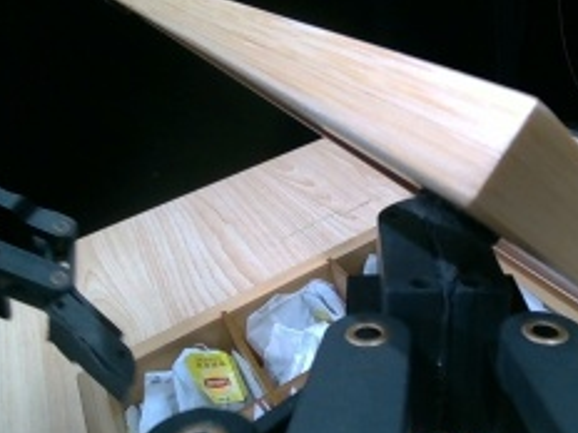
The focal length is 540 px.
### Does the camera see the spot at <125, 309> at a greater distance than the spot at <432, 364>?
yes

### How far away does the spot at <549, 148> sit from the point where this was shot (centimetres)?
5.7 cm

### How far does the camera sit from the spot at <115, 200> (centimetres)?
113.9 cm

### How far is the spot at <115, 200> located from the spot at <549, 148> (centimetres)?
114.2 cm

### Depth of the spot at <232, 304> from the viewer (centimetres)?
32.0 cm

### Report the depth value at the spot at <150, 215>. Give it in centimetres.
58.4 cm

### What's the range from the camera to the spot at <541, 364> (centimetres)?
6.0 cm

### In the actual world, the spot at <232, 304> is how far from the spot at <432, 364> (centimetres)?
25.1 cm

